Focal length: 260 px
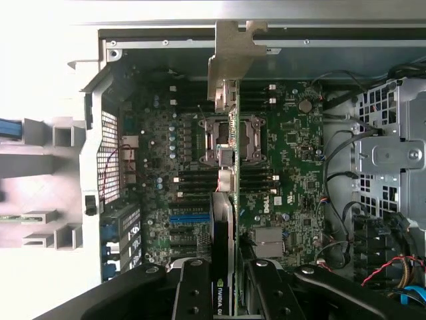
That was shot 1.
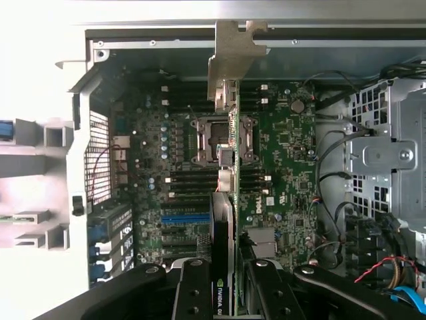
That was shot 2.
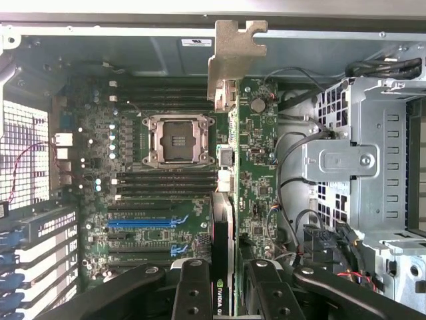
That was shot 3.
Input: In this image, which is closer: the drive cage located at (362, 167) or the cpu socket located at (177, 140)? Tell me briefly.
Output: The drive cage is nearer the lens.
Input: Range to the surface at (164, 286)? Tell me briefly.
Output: Close to 9.7 cm.
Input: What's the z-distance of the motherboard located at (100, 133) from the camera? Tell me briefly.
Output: About 37.2 cm from the camera.
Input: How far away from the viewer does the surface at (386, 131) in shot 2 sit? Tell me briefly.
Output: 33.7 cm from the camera.
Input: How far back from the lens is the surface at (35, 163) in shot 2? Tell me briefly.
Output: Roughly 38.9 cm.
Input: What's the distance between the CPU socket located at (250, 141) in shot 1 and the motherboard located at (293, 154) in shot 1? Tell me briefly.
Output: Best guess: 7.2 cm.
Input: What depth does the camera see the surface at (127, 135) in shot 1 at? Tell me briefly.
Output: Its depth is about 37.8 cm.
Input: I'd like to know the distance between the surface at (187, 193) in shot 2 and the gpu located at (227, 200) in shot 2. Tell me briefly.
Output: About 25.7 cm.
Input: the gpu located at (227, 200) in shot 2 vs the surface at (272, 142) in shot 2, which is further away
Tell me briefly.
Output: Looks like the surface at (272, 142) in shot 2.
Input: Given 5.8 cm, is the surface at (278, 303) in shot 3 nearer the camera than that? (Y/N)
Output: N.
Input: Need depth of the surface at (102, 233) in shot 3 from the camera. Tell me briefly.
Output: 37.5 cm.
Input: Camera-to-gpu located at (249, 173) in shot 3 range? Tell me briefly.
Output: Its depth is about 38.0 cm.
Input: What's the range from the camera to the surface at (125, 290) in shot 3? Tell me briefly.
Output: Roughly 8.5 cm from the viewpoint.
